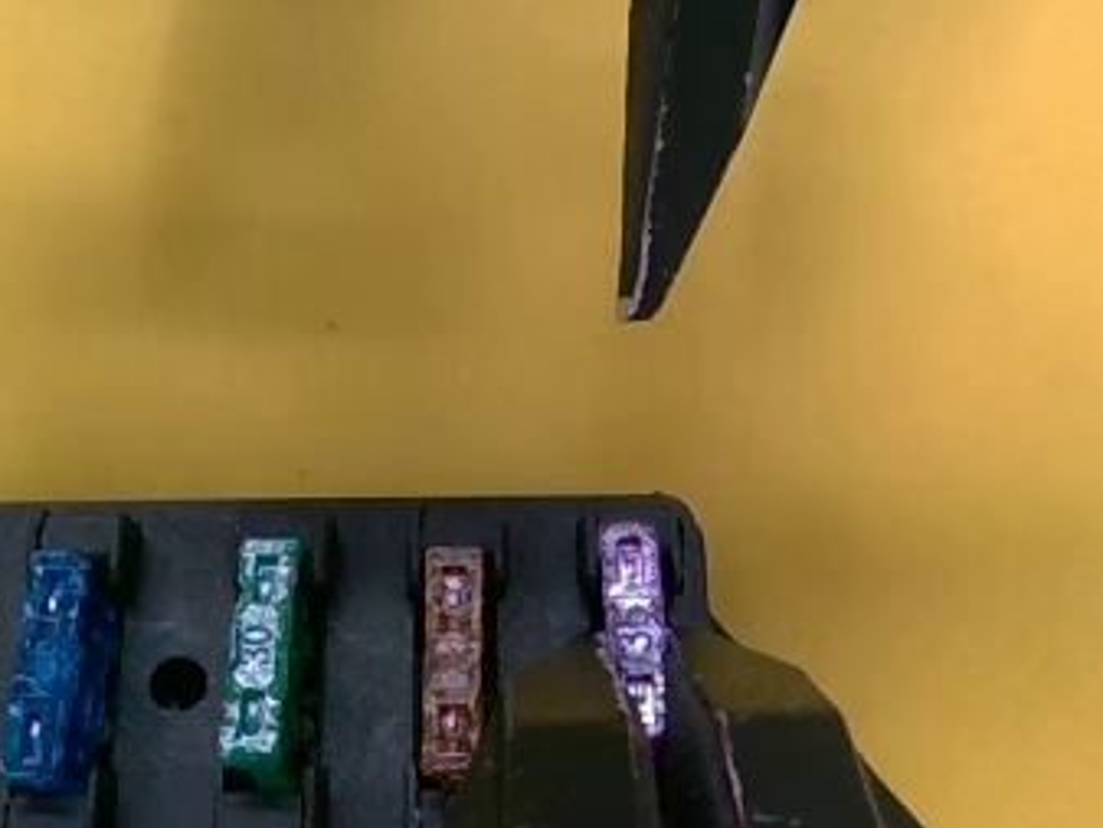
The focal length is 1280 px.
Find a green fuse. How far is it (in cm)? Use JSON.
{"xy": [266, 666], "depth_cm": 10.0}
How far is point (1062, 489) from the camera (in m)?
0.14
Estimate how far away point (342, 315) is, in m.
0.15
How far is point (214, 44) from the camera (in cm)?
16.4
